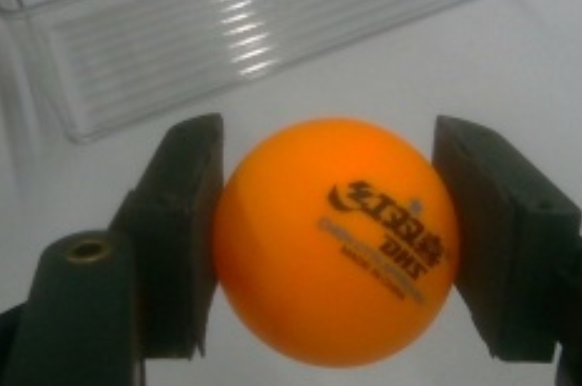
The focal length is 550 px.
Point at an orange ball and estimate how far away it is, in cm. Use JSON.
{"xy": [334, 229], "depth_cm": 6.6}
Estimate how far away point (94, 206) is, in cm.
22.0
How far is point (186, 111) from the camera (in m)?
0.25
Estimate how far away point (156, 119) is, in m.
0.25
